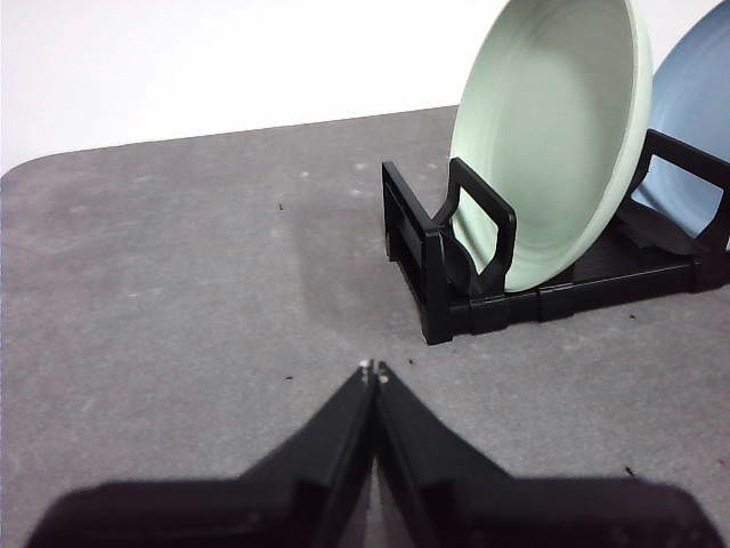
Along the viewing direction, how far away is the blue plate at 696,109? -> about 0.411 meters
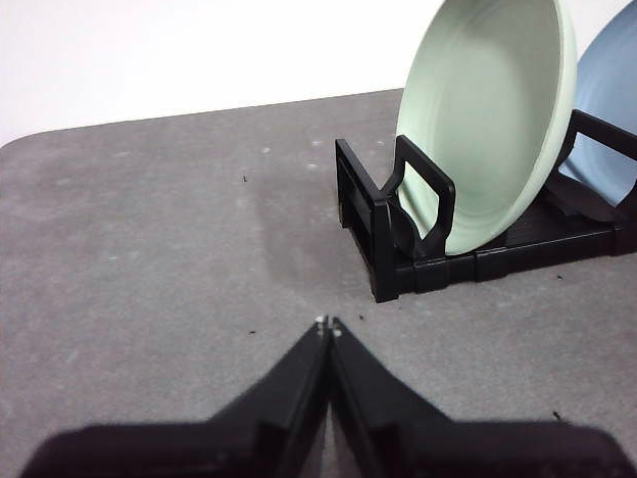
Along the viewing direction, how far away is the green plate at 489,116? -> about 0.334 meters
